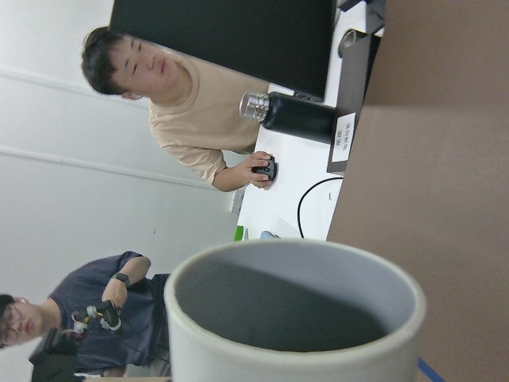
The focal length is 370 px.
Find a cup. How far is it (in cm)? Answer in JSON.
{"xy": [283, 309], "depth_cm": 15.6}
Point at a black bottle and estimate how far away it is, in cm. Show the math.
Location: (283, 113)
Opposite edges: (241, 102), (332, 126)
Size in the image = √((332 − 241)² + (126 − 102)²) = 94 px
Actual size ≈ 17.1 cm
Distance = focal length × actual size / size in the image = 370 × 17.1 / 94 = 67.3 cm
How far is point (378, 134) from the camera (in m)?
0.483
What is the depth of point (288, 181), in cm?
94.4
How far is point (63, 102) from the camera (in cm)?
206.9
